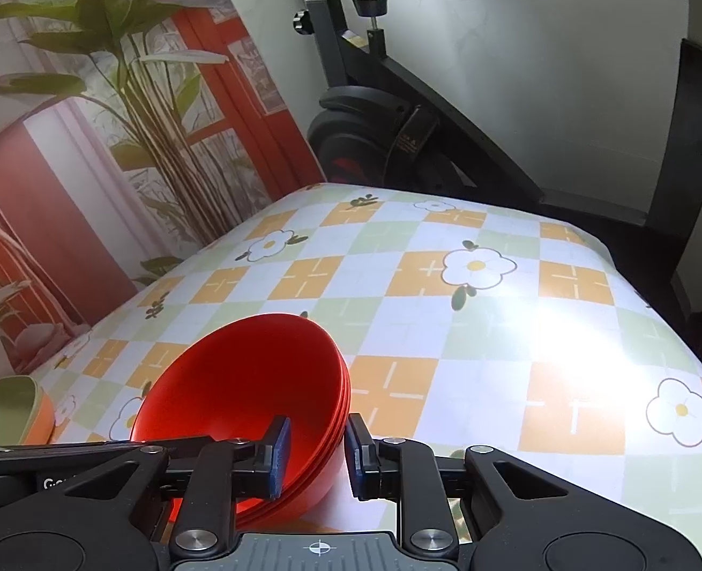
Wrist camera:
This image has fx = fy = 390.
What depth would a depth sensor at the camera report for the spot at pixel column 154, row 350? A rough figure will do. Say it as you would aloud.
three hundred sixty-four millimetres
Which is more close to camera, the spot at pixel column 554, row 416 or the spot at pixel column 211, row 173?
the spot at pixel column 554, row 416
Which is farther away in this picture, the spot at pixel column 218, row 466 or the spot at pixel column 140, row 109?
the spot at pixel column 140, row 109
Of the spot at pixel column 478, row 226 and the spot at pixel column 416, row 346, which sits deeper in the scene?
the spot at pixel column 478, row 226
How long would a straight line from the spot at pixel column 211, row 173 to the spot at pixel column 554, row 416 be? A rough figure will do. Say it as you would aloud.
six hundred thirty-five millimetres
